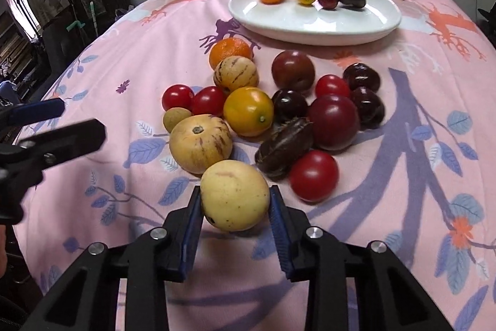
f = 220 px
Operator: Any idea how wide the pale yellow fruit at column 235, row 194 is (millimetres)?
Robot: 34 millimetres
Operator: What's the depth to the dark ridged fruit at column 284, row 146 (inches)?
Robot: 4.9 inches
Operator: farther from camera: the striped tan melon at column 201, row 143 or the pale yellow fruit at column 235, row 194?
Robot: The striped tan melon
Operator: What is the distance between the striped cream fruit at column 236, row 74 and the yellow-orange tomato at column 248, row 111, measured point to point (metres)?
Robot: 0.040 metres
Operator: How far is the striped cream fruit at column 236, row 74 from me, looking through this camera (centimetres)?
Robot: 17.4 centimetres
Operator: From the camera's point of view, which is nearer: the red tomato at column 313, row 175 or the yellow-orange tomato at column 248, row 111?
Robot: The red tomato
